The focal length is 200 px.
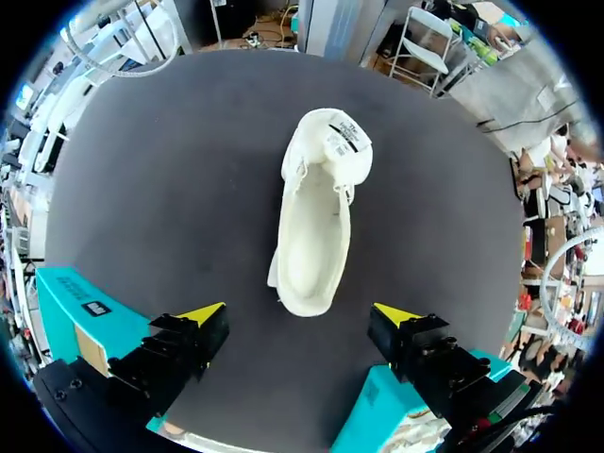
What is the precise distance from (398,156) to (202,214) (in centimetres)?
36.4

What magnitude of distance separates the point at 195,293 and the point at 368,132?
0.41m

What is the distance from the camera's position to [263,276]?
292 millimetres

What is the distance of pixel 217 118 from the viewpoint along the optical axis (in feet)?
1.01

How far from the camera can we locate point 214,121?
30.7 cm

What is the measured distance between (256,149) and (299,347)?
333 mm

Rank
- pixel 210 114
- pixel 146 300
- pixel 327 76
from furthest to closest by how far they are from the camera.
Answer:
1. pixel 327 76
2. pixel 210 114
3. pixel 146 300

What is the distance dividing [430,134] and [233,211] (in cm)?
44.5

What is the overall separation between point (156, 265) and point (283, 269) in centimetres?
24.5

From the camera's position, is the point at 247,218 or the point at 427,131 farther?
the point at 427,131

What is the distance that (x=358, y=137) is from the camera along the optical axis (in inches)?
5.68

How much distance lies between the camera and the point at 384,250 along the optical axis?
0.31 meters

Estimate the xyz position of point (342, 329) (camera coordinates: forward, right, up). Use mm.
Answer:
(292, 68, -160)

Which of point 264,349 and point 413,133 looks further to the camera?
point 413,133

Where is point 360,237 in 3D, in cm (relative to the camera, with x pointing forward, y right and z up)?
(30.7, 9.5, -1.0)

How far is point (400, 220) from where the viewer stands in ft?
1.04

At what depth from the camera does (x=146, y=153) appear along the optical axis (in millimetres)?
292

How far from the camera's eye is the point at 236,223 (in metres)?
0.30

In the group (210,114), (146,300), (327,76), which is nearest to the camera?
(146,300)

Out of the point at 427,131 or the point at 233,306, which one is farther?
the point at 427,131

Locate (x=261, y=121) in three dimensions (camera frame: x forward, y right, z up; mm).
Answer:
(313, -68, 196)

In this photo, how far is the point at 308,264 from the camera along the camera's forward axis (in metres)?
0.24

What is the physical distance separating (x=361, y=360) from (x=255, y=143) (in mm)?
419
